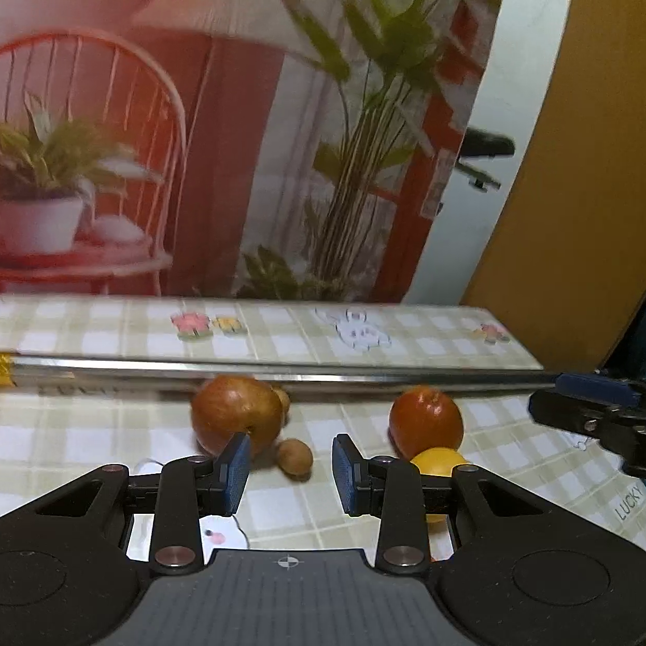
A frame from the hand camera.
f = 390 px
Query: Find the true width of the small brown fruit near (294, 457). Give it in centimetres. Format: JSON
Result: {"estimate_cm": 2.8}
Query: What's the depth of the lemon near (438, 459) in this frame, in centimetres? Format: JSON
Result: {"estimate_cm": 27.1}
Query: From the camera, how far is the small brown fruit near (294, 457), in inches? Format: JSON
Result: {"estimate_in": 11.4}
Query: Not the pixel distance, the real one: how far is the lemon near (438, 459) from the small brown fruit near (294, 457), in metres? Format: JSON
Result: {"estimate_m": 0.112}
